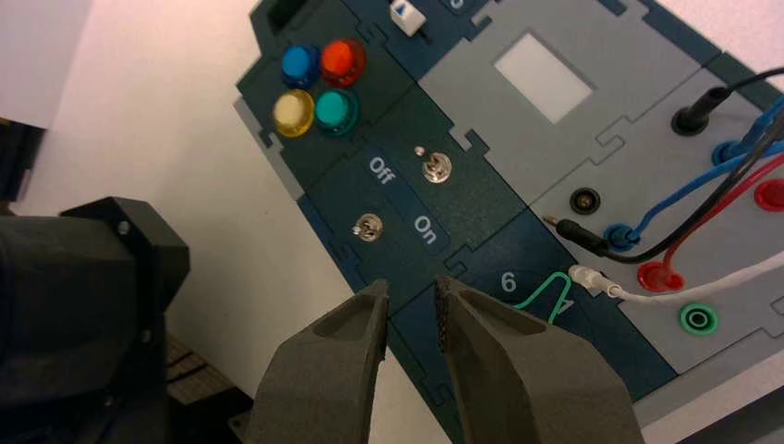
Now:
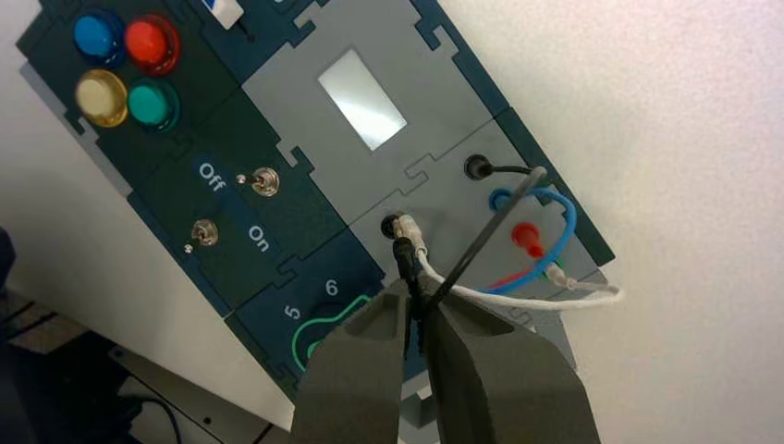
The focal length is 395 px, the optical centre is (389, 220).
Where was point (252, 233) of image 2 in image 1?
[419, 224]
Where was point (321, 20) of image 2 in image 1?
[498, 14]
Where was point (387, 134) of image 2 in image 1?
[571, 104]
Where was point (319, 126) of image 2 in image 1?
[495, 106]
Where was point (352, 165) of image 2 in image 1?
[532, 140]
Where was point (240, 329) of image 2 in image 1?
[396, 339]
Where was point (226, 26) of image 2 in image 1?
[410, 33]
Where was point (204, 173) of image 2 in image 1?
[374, 167]
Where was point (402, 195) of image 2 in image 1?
[594, 165]
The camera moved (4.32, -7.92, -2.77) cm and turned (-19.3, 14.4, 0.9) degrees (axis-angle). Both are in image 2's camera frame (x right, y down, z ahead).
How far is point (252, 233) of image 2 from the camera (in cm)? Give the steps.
Match in image 1: (419, 224)
Lens distortion: small
Corrected for the turn = (419, 224) rotated by (19.3, -14.4, -0.9) degrees = (316, 85)
Disparity in y = 85 - 233 = -148 px
Pixels from centre = 85 - 220 = -135 px
Depth = (focal length * move down - pixels from centre * move ahead) / disparity = (395 * (-7.92) - (-135) * (-2.77)) / (-148) = (-3128.4 - 373.95) / (-148) = -3502.35 / (-148) = 23.7 cm
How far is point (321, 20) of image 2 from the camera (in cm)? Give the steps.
Match in image 1: (498, 14)
Lens distortion: small
Corrected for the turn = (498, 14) rotated by (19.3, -14.4, -0.9) degrees = (406, -187)
Disparity in y = -187 - 20 = -207 px
Pixels from centre = -187 - 220 = -407 px
Depth = (focal length * move down - pixels from centre * move ahead) / disparity = (395 * (-7.92) - (-407) * (-2.77)) / (-207) = (-3128.4 - 1127.39) / (-207) = -4255.79 / (-207) = 20.6 cm
